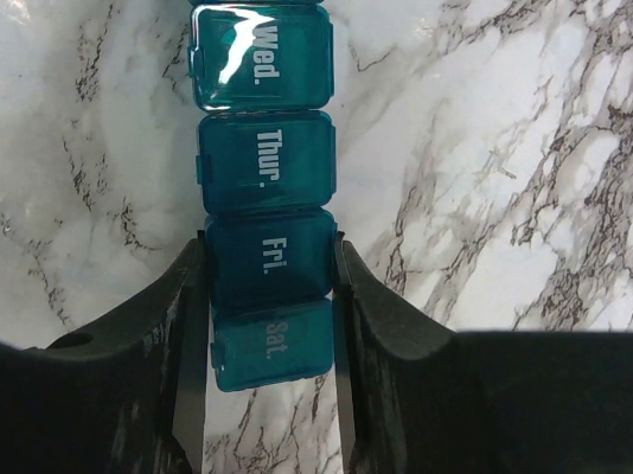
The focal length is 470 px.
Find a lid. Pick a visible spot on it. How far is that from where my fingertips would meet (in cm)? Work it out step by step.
Where the fingertips would meet: at (274, 253), depth ≈ 14.9 cm
Lid: at (260, 58), depth ≈ 12.4 cm
Forward = object depth - fingertip depth = 12.4 - 14.9 = -2.5 cm
Right of the fingertips ≈ -0.3 cm
Down from the fingertips ≈ -5.5 cm
Total distance = √(forward² + right² + down²) = √((-2.5)² + (-0.3)² + (-5.5)²) = 6.0 cm
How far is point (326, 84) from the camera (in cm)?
13.2
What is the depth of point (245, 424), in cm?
18.3
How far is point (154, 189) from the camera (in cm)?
15.9
